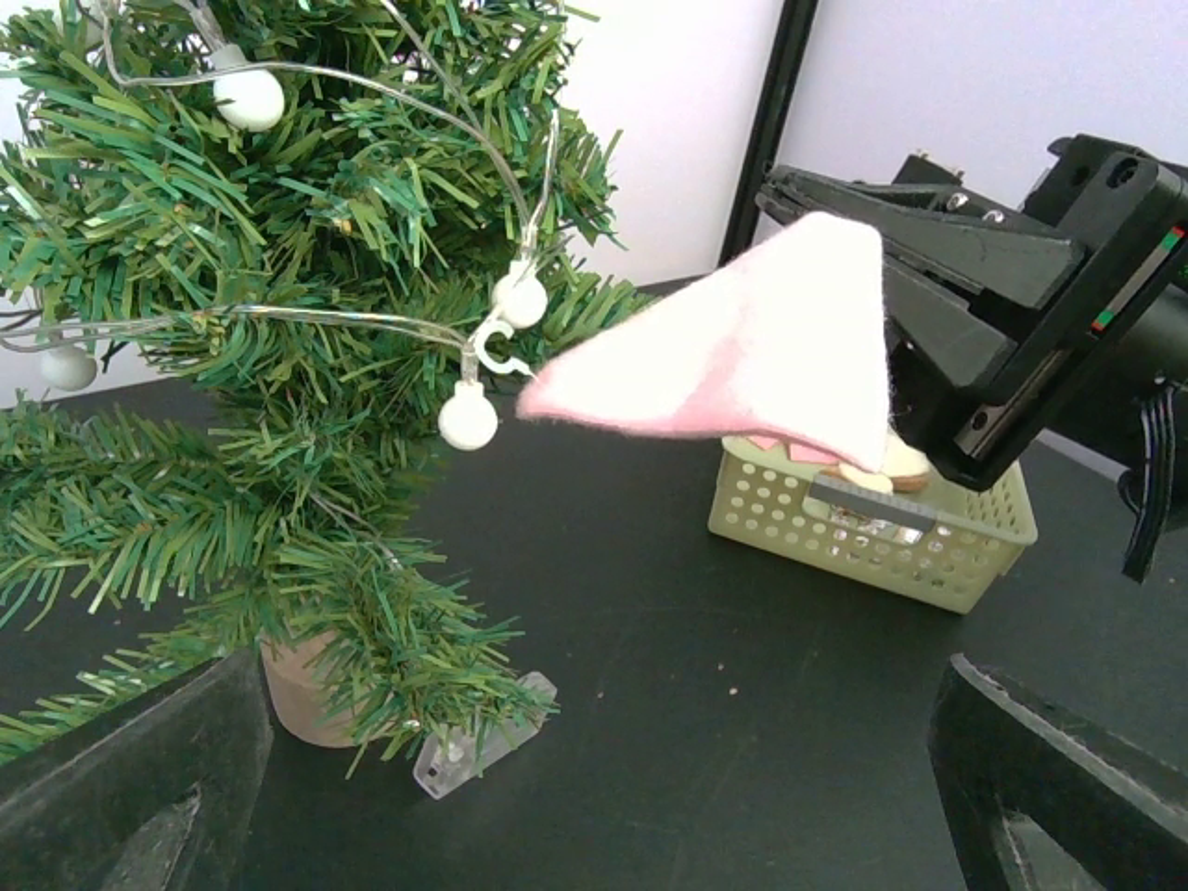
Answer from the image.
Suppose a bug flipped the camera feed horizontally. Would the bulb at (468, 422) then show up to the right or left of the ornament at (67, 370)? Return JSON. Answer: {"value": "left"}
If I'm looking into the lens and want the bulb moved next to the ornament, do I move it to my left or right? Return JSON. Answer: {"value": "right"}
